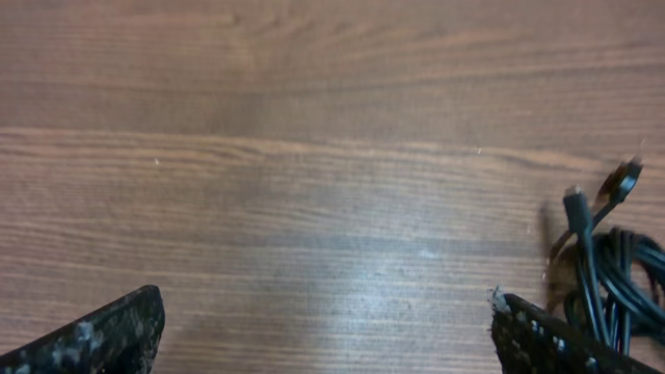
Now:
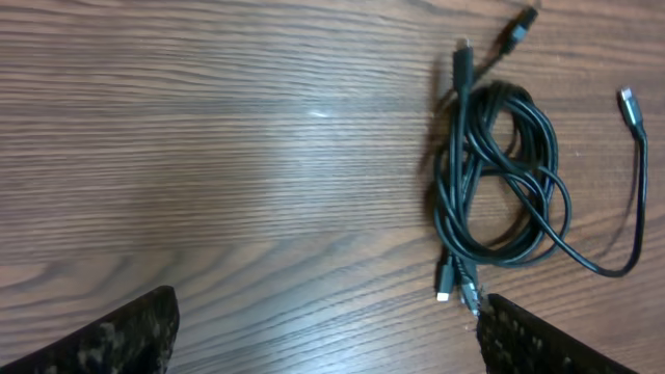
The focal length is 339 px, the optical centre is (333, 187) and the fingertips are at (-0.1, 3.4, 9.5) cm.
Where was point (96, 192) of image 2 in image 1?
[208, 318]
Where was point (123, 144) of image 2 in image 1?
[243, 272]
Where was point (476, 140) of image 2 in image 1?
[617, 288]
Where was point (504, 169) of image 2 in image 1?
[660, 326]
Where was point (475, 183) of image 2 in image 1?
[626, 341]
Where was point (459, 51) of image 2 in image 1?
[569, 197]
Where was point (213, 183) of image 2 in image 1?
[321, 319]
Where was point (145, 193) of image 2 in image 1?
[255, 324]
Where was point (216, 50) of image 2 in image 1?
[337, 194]
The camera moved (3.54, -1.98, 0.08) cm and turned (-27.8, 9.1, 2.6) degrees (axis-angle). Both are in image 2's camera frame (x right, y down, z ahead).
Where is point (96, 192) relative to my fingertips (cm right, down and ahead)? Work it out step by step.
In image 1: (208, 318)
Lens distortion: small
With the camera's turn undone = (208, 318) rotated by (27.8, -9.1, -2.6) degrees = (155, 157)
Parallax in x = 155 - 96 = 59 px
Pixels from centre = 155 - 333 = -178 px
Depth = (focal length × move right - pixels from centre × move ahead) / parallax = (339 × 3.54 - (-178) × 0.08) / 59 = (1200.06 - (-14.24)) / 59 = 1214.3 / 59 = 20.6 cm
Right of the camera ≈ -14.6 cm
Down from the camera ≈ 0.3 cm
From the fingertips = (right, down, depth) - fingertips = (-14.6, 0.3, 20.6) - (-0.1, 3.4, 9.5) = (-14.5, -3.1, 11.1) cm
Between the fingers? no
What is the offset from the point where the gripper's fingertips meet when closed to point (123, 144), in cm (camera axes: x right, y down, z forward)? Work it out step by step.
In image 1: (243, 272)
Lens distortion: small
With the camera's turn undone = (243, 272) rotated by (27.8, -9.1, -2.6) degrees = (182, 110)
Parallax in x = 182 - 123 = 59 px
Pixels from centre = 182 - 333 = -151 px
Depth = (focal length × move right - pixels from centre × move ahead) / parallax = (339 × 3.54 - (-151) × 0.08) / 59 = (1200.06 - (-12.08)) / 59 = 1212.14 / 59 = 20.5 cm
Right of the camera ≈ -12.9 cm
Down from the camera ≈ -2.6 cm
From the fingertips = (right, down, depth) - fingertips = (-12.9, -2.6, 20.5) - (-0.1, 3.4, 9.5) = (-12.8, -6.0, 11.0) cm
Between the fingers? no
